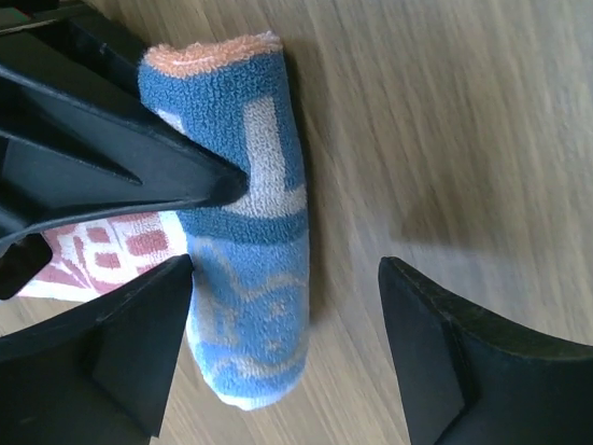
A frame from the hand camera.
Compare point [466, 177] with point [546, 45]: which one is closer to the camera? point [546, 45]
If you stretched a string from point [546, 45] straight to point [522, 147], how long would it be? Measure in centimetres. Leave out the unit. 2.9
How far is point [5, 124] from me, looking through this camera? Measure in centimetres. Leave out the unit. 12.6
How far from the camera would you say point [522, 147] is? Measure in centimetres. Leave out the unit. 12.8
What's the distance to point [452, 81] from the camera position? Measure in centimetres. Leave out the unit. 12.8
